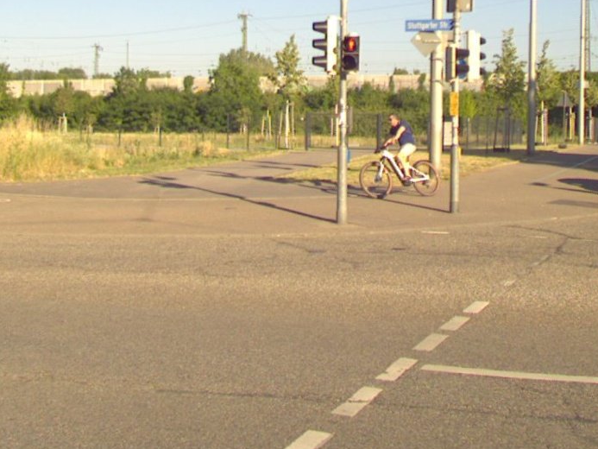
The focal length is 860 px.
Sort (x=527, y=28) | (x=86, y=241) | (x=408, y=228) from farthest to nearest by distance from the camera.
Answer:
(x=527, y=28) > (x=408, y=228) > (x=86, y=241)

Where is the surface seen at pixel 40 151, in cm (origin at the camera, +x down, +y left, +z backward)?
(-201, 729, -2408)

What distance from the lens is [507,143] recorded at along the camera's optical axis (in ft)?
129

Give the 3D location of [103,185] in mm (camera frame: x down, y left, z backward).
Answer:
(-901, 4549, -19972)

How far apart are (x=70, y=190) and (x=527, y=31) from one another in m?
22.7

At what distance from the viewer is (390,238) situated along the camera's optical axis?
12.2 m

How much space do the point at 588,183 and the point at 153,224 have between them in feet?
45.2

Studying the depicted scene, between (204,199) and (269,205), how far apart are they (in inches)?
63.5

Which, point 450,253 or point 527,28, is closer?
point 450,253

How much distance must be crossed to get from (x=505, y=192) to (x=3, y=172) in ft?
39.1

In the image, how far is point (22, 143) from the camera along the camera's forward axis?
23.8 m

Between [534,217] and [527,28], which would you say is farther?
[527,28]

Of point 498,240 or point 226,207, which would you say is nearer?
point 498,240

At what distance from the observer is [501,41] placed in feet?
128

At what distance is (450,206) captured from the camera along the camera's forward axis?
53.7ft

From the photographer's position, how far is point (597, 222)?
14.4 meters

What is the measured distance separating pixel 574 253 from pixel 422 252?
179cm

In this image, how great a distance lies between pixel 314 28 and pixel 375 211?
360 centimetres

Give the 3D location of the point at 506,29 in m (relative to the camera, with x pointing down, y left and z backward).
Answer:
(-8.64, -9.54, -38.85)

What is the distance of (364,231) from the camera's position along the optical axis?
516 inches

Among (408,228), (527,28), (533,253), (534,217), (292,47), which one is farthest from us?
(292,47)

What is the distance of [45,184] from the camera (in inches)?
809

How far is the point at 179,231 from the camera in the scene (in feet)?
42.2
